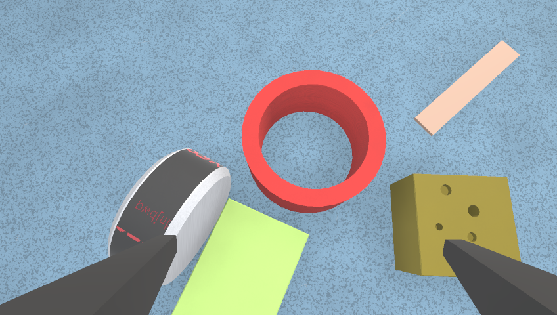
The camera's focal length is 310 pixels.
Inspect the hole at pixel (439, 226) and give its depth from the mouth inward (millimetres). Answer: 7
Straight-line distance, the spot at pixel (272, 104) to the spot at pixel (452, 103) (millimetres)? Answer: 161
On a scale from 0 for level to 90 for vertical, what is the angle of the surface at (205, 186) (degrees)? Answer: 56
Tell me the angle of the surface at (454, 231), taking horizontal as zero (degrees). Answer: 0
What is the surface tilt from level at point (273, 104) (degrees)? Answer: 89
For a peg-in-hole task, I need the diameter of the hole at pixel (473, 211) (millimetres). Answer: 8
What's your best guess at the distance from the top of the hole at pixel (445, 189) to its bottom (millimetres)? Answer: 4
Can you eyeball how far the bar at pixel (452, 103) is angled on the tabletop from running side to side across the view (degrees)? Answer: 41
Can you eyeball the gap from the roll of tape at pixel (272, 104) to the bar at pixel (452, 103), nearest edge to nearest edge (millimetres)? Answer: 49
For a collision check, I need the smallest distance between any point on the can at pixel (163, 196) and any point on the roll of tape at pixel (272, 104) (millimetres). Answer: 14
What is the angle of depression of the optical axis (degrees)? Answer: 75
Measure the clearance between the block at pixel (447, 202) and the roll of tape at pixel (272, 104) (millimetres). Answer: 23
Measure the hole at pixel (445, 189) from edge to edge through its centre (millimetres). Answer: 7
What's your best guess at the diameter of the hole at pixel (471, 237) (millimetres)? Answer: 6
